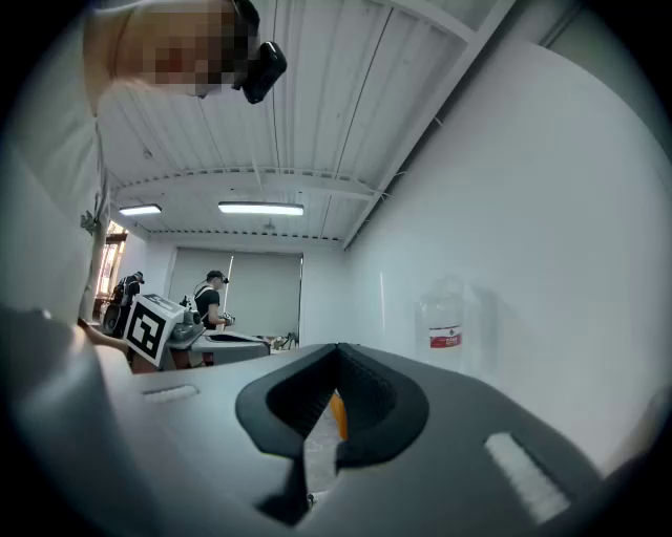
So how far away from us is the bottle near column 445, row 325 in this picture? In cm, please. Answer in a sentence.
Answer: From the lens, the bottle near column 445, row 325 is about 69.0 cm away.
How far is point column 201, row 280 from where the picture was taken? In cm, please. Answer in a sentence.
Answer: The camera is separated from point column 201, row 280 by 323.9 cm.
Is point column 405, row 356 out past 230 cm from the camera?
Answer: no
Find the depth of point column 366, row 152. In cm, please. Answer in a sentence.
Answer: Point column 366, row 152 has a depth from the camera of 157.6 cm.
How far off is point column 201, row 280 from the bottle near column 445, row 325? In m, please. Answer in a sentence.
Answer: The actual distance between the bottle near column 445, row 325 and point column 201, row 280 is close to 4.735 m.
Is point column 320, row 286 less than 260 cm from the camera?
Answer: no
